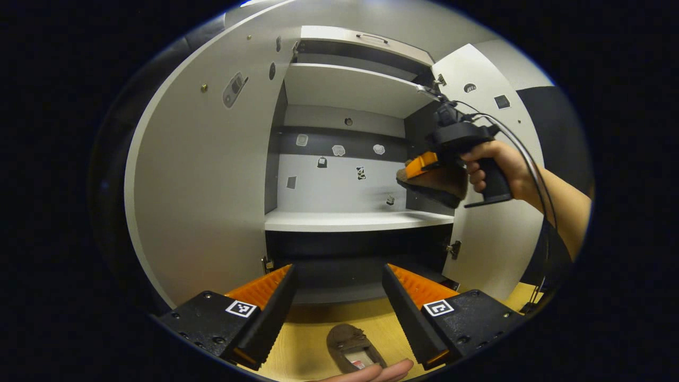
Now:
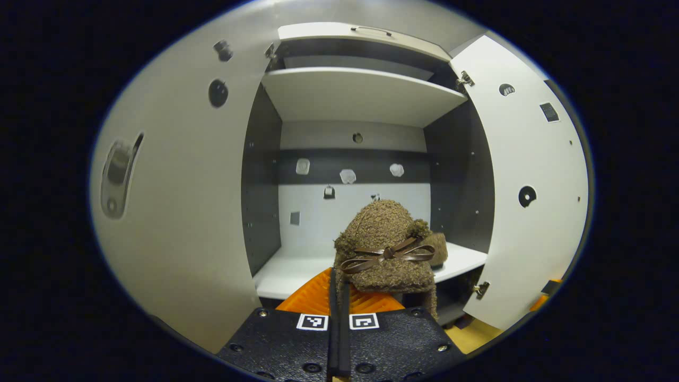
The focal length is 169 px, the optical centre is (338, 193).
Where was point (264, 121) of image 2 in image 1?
[280, 100]
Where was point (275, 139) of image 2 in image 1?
[282, 116]
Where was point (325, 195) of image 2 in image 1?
[319, 164]
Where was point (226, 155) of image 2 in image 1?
[267, 112]
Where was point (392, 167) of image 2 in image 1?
[375, 147]
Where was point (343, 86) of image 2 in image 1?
[343, 80]
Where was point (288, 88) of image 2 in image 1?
[298, 78]
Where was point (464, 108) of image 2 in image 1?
[438, 103]
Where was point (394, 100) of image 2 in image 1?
[381, 94]
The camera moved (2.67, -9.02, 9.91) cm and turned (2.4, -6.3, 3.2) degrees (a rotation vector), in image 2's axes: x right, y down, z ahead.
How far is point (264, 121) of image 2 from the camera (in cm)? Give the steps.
Match in image 1: (280, 100)
Lens distortion: too large to triangulate
Depth by eye: about 31.1 cm
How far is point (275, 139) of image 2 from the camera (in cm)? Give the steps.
Match in image 1: (282, 116)
Lens distortion: too large to triangulate
Depth by eye: about 40.5 cm
